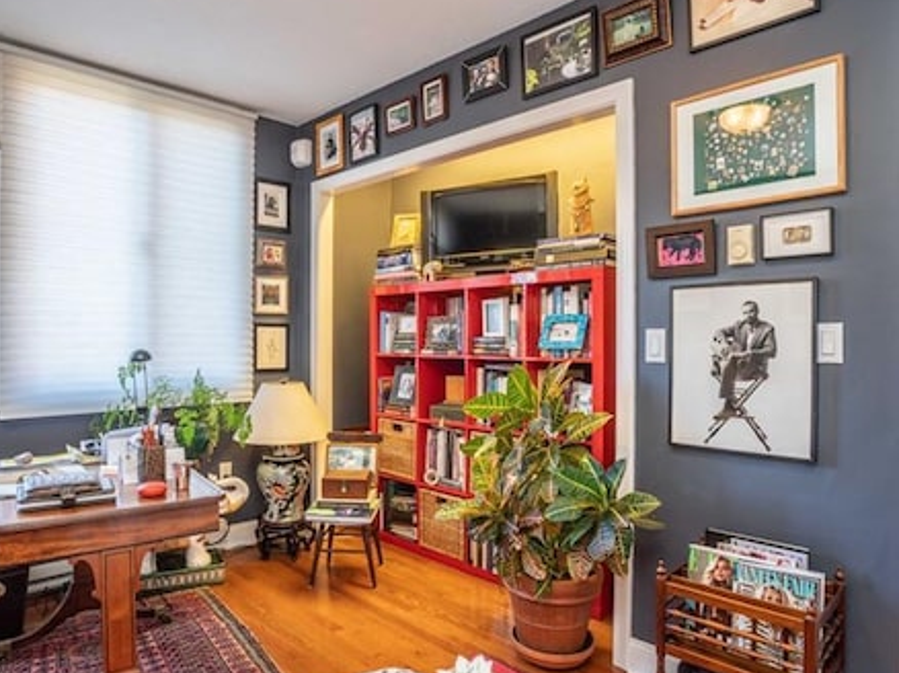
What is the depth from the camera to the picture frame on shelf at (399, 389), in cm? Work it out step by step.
Edges: (406, 363), (399, 408)
Real span across the view ≈ 28.9 cm
Apparent span = sqrt((406 - 399)^2 + (408 - 363)^2) = 46 px
Focal length ≈ 580 px
Distance from the camera = focal length * real span / apparent span = 580 * 28.9 / 46 = 364.4 cm
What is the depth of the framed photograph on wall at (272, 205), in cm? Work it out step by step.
Edges: (272, 181), (272, 230)
Real span across the view ≈ 32.3 cm
Apparent span = 230 - 181 = 49 px
Distance from the camera = focal length * real span / apparent span = 580 * 32.3 / 49 = 382.3 cm
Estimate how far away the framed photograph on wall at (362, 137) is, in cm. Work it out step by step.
Edges: (362, 108), (362, 161)
Real span across the view ≈ 31.3 cm
Apparent span = 161 - 108 = 53 px
Distance from the camera = focal length * real span / apparent span = 580 * 31.3 / 53 = 342.5 cm
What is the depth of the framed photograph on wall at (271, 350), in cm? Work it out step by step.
Edges: (271, 324), (271, 371)
Real span across the view ≈ 30.7 cm
Apparent span = 371 - 324 = 47 px
Distance from the camera = focal length * real span / apparent span = 580 * 30.7 / 47 = 378.9 cm
